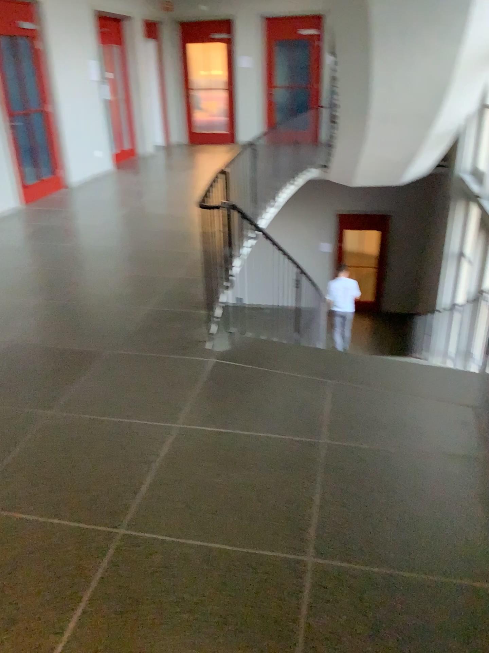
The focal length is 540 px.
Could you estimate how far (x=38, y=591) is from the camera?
1832mm

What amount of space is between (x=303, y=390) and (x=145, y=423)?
87cm

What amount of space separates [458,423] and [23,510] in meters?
2.01

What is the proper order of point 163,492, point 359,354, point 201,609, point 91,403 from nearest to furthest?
point 201,609 → point 163,492 → point 91,403 → point 359,354

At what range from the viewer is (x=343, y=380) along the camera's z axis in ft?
10.00

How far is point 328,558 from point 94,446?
1.20m

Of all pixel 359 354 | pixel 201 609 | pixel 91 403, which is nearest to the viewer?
pixel 201 609

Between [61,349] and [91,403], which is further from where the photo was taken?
[61,349]

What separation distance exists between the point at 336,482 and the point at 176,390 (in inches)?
42.3

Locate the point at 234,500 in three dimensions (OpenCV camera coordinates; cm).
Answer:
(-4, 73, 220)

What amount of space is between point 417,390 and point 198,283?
6.77ft

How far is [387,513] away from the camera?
212cm

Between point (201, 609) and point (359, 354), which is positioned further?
point (359, 354)

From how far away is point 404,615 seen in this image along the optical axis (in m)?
1.73

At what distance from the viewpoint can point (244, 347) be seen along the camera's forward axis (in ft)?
11.1

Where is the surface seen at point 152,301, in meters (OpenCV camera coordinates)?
(-0.69, -0.14, 4.11)

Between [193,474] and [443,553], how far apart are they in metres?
1.03

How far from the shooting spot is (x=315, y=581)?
72.4 inches

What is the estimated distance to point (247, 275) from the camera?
4.64 m

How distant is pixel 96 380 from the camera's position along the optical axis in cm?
308

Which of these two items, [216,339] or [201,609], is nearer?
[201,609]

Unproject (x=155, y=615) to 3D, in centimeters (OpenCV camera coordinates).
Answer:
(-28, 95, 175)

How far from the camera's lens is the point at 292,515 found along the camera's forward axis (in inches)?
83.4
